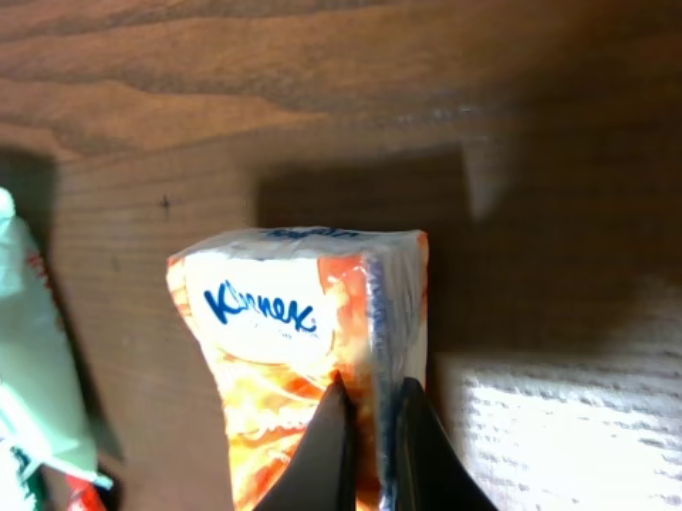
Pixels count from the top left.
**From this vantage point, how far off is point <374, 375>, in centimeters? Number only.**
8

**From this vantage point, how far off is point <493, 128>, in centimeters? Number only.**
8

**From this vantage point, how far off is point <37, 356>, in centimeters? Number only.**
18

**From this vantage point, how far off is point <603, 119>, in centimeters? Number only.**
7

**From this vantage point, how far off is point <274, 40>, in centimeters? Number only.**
10

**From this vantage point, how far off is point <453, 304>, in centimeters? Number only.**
10

